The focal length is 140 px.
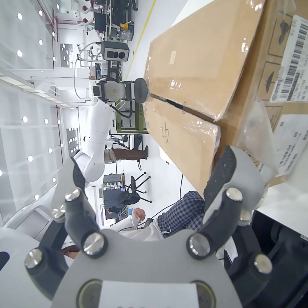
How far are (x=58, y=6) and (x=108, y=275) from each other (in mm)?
7845

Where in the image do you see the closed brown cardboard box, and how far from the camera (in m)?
[198,58], 0.156 m

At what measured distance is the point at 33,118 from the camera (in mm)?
4828

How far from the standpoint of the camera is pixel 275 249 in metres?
0.506

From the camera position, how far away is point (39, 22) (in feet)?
13.787

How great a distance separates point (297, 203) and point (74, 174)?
0.330m

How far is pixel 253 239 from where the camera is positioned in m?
0.072

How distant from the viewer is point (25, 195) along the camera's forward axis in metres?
4.390

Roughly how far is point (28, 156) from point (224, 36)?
6.361 metres

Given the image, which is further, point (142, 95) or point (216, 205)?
point (142, 95)

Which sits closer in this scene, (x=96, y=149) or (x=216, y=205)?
(x=216, y=205)

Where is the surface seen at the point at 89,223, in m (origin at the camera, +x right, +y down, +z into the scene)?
(-0.033, 0.035, 0.069)

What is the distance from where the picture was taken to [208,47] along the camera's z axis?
138 mm

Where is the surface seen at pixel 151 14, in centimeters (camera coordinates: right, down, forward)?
(-5.8, -271.4, 241.2)

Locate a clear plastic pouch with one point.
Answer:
(256, 125)

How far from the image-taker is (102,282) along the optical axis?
4.7 centimetres

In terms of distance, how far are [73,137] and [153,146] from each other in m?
5.169

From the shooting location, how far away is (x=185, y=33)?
0.585ft
